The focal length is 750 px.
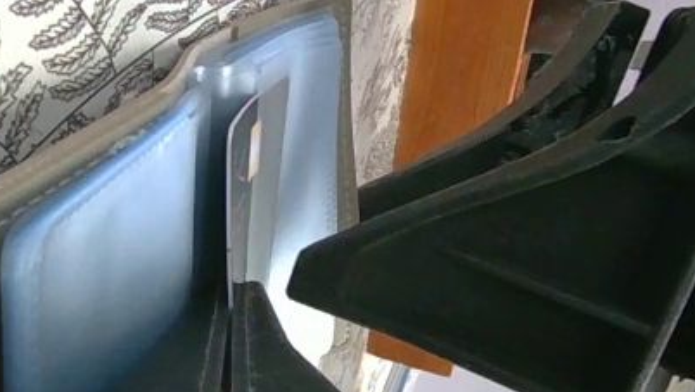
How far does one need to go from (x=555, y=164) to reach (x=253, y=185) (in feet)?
0.221

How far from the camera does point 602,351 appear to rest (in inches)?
7.05

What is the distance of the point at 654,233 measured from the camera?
0.176 metres

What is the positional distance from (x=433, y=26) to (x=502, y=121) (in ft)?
0.447

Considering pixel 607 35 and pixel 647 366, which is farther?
pixel 607 35

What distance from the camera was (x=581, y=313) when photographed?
0.178 metres

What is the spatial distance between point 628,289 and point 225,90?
0.102 m

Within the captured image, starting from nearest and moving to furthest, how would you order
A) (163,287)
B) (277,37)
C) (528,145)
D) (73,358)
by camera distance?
(73,358)
(163,287)
(277,37)
(528,145)

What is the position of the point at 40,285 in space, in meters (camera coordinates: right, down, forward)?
(-0.035, 0.010, 0.080)

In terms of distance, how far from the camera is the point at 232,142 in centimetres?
13.6

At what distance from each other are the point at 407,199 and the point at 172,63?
0.338 ft

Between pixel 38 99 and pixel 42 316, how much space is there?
0.030 metres

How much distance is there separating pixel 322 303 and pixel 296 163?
0.034m

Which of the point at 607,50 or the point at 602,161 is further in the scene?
the point at 607,50

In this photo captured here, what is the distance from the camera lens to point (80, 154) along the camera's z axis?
0.094 m

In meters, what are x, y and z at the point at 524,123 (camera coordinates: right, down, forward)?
(0.049, -0.021, 0.220)

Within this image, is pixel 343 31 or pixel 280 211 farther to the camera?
pixel 343 31

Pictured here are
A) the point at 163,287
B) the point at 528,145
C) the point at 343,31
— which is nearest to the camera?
the point at 163,287

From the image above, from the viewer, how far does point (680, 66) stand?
173 mm

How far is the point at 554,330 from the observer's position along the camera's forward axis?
0.591 feet

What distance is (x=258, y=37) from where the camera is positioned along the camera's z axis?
0.153m

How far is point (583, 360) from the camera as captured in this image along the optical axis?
0.179m

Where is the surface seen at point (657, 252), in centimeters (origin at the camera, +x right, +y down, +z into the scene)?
(6.8, 1.3, 17.5)
